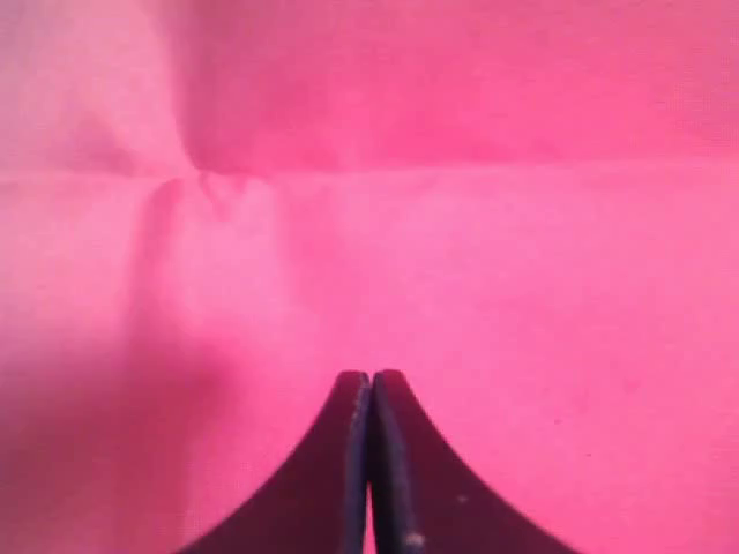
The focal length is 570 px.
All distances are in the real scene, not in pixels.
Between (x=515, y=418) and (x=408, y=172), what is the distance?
7.6 cm

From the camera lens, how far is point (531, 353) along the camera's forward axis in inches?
6.27

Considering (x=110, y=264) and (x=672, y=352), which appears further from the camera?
(x=110, y=264)

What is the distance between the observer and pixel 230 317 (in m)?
0.171

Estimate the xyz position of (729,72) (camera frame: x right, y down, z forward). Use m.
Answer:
(0.099, -0.050, 0.157)

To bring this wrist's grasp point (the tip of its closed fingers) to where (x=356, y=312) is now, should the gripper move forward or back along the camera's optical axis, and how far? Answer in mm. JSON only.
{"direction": "forward", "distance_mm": 46}

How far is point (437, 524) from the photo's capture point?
0.217 feet

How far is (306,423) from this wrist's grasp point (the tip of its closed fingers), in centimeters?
5.2

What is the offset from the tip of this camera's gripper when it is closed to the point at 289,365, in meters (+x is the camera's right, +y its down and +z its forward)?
(-0.024, -0.001, 0.048)

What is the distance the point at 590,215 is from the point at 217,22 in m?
0.126

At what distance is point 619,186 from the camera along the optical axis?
0.522ft

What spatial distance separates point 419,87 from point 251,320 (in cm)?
8.5

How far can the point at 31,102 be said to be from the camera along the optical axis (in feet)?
0.608

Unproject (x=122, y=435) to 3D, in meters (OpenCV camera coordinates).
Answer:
(-0.073, 0.055, 0.173)

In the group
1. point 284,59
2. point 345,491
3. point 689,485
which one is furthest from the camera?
point 284,59

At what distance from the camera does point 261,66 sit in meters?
0.175

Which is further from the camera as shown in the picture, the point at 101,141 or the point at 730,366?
the point at 101,141

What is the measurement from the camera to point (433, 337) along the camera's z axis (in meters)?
0.163

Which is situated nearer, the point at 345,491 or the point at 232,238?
the point at 345,491

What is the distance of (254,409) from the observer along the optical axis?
168mm

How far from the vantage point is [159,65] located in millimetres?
180

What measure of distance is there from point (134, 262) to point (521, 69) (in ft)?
0.424

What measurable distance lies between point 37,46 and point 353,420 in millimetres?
167

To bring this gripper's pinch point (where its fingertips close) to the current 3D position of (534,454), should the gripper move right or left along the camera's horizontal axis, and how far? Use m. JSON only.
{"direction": "right", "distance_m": 0.044}

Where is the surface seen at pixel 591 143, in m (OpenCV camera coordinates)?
(0.063, -0.031, 0.161)

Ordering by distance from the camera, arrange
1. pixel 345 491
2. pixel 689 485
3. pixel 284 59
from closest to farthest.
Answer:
pixel 345 491, pixel 689 485, pixel 284 59

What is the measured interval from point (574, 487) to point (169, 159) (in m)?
0.151
